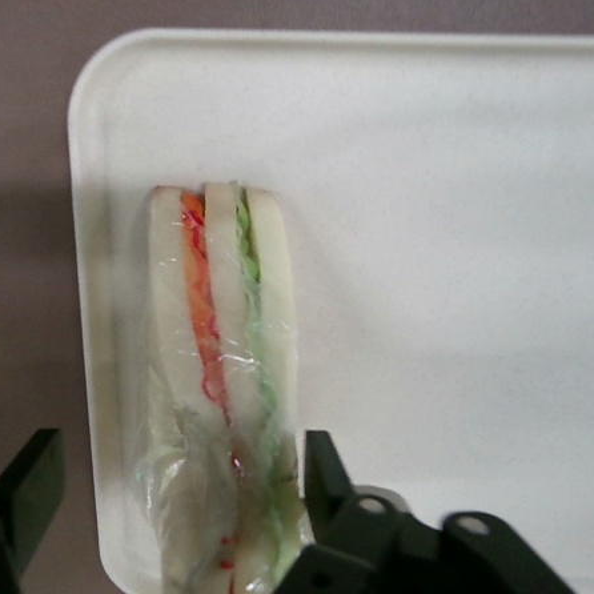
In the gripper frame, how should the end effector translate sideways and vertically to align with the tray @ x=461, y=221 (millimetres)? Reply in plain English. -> The alignment correction needed for the tray @ x=461, y=221 in the tool frame is 108 millimeters right and 68 millimeters up.
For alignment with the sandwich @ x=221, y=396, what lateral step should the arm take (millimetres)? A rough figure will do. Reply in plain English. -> The horizontal offset in the image from the tool tip to the sandwich @ x=221, y=396 is 11 millimeters right.
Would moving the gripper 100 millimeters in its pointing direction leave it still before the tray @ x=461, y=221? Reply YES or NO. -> NO.
